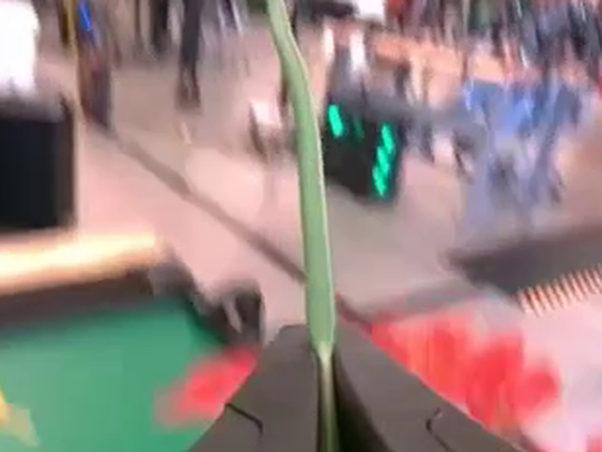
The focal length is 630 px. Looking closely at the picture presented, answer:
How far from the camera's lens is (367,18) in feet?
12.549

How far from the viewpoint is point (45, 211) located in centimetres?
244.2

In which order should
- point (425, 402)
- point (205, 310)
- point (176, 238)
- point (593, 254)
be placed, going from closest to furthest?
point (425, 402) < point (205, 310) < point (176, 238) < point (593, 254)

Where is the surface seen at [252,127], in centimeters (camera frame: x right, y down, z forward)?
(-33.3, -64.8, 420.4)

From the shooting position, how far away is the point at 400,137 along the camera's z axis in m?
3.369

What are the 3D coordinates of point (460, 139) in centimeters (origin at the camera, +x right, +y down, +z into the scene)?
(79.9, -43.7, 331.0)

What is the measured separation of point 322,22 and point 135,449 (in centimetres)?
364.1

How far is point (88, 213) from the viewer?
9.214 feet

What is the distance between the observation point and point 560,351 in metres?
2.320

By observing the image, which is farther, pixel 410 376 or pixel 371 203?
pixel 371 203

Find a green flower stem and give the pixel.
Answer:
[314,238]

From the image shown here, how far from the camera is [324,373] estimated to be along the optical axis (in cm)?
8.6

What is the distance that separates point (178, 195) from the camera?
3.162m

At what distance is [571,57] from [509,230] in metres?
0.954

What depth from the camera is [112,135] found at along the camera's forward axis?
392.5 cm

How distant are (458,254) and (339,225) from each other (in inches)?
22.63

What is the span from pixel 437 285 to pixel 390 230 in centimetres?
53.2

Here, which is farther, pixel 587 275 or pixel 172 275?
pixel 587 275
